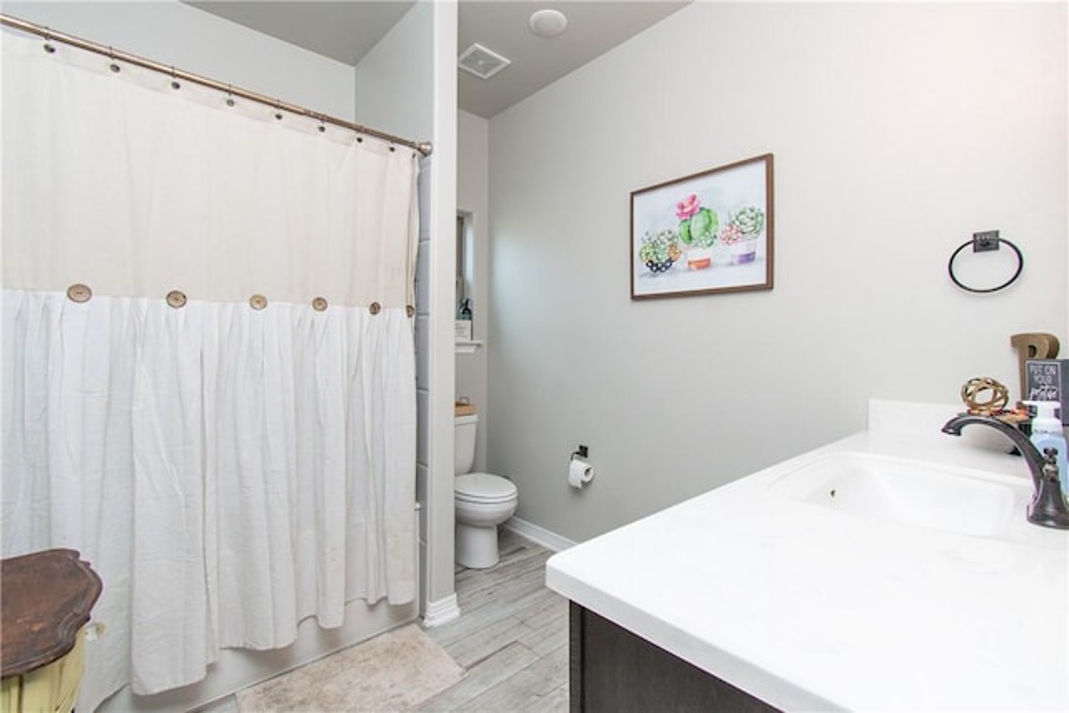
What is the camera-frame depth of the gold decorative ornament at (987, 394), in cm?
120.0
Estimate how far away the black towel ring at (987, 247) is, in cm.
132.3
